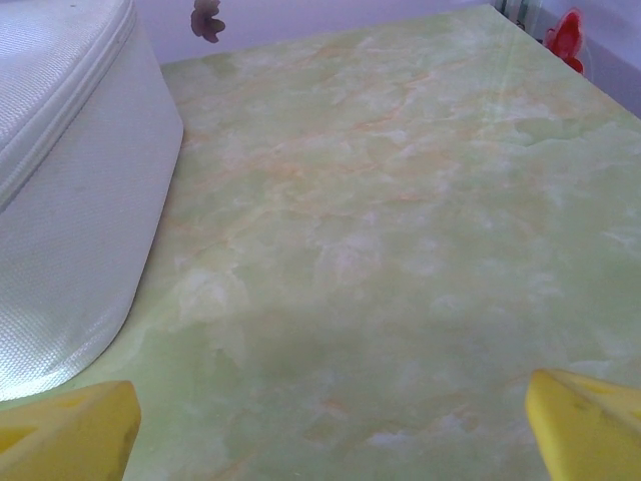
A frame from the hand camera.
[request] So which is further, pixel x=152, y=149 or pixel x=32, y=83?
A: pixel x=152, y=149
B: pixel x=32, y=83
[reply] A
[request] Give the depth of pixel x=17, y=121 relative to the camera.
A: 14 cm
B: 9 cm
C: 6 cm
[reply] A
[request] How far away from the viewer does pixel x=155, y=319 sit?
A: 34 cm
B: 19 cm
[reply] B
